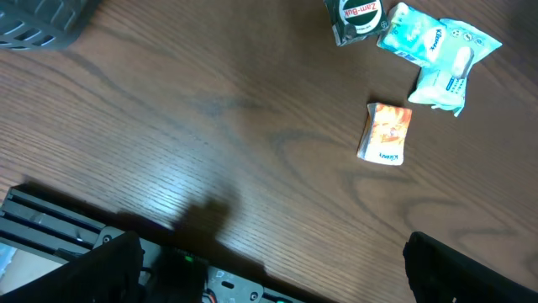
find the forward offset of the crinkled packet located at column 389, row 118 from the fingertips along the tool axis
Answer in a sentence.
Counting only the direction the gripper points, the crinkled packet located at column 389, row 118 is ahead of the jaw tips by 25.0 centimetres.
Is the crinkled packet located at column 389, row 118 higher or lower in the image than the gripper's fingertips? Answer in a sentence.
In the image, the crinkled packet located at column 389, row 118 appears higher than the gripper's fingertips.
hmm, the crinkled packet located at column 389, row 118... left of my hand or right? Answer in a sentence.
With the gripper as reference, the crinkled packet located at column 389, row 118 sits to the right.
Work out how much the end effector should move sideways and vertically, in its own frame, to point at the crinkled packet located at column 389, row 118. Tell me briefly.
You'd move 14.7 centimetres to the right and 3.8 centimetres down.
